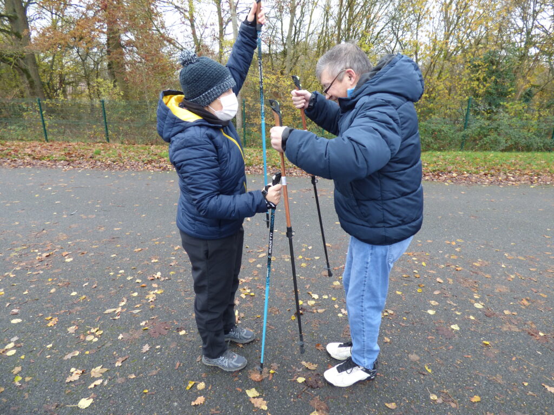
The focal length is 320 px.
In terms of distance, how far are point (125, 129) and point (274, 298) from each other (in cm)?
1243

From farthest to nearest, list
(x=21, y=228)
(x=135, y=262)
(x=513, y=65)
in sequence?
1. (x=513, y=65)
2. (x=21, y=228)
3. (x=135, y=262)

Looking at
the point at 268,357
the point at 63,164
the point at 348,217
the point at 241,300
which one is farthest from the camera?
the point at 63,164

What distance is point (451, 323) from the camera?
3.05 metres

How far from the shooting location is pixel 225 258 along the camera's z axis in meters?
2.28

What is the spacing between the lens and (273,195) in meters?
2.03

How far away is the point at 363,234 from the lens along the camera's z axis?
2.01 metres

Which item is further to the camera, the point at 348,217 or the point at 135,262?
the point at 135,262

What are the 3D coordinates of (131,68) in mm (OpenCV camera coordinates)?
(-7004, -6666, 15188)

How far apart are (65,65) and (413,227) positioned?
70.1ft

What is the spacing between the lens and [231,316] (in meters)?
2.75

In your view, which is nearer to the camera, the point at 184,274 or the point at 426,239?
the point at 184,274

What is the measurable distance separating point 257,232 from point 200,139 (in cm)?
329

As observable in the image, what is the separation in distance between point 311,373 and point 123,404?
4.56 ft

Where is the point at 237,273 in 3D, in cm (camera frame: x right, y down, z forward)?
(-33, 55, 262)

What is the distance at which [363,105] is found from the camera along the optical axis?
1692mm

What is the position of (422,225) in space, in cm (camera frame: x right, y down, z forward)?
(254, 32, 550)

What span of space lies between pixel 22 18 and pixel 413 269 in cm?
2060

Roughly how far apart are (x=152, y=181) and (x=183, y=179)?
6402 mm

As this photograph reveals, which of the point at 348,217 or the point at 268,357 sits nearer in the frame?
the point at 348,217

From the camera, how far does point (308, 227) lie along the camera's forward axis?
208 inches

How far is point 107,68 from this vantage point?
54.3ft

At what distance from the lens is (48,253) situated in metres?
4.33
